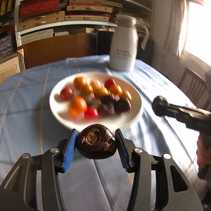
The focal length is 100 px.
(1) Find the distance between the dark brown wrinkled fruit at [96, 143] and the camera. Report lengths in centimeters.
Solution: 9.5
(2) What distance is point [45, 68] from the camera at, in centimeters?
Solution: 45.1
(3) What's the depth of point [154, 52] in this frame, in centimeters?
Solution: 137.3
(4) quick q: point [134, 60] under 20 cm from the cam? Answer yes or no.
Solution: no
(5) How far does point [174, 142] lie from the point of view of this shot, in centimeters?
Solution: 21.4
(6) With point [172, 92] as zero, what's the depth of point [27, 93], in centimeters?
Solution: -11.1
